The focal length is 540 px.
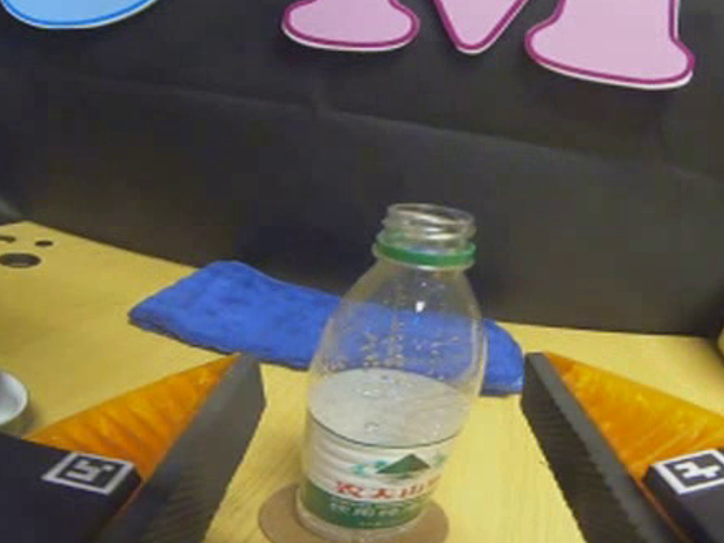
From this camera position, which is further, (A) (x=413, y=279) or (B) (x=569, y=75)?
(B) (x=569, y=75)

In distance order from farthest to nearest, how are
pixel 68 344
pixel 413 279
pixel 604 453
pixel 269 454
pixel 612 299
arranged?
1. pixel 612 299
2. pixel 68 344
3. pixel 269 454
4. pixel 413 279
5. pixel 604 453

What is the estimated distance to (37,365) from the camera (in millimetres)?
424

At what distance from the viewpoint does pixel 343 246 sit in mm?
658

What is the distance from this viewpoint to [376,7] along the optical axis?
522 millimetres

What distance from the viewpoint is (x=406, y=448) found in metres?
0.22

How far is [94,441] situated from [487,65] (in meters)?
0.56

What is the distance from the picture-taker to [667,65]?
490mm

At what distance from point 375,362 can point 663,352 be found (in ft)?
1.77

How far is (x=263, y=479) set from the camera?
0.33m

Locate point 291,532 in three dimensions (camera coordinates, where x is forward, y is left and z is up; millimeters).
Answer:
(280, 41, -173)

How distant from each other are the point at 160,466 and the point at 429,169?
0.55 m

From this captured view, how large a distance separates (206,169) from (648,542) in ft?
2.13

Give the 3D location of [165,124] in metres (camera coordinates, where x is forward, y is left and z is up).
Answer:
(0.622, 0.246, 0.202)

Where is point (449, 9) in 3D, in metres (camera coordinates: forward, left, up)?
(0.510, -0.093, 0.314)

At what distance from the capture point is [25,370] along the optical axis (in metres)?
0.41

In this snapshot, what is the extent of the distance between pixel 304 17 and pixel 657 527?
23.79 inches

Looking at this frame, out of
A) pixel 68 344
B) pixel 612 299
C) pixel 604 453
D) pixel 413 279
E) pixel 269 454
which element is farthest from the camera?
pixel 612 299

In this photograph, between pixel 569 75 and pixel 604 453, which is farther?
pixel 569 75

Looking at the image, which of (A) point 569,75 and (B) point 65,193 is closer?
(A) point 569,75

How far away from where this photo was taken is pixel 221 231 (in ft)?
2.22

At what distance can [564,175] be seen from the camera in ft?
1.88

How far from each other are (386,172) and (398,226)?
40.5cm
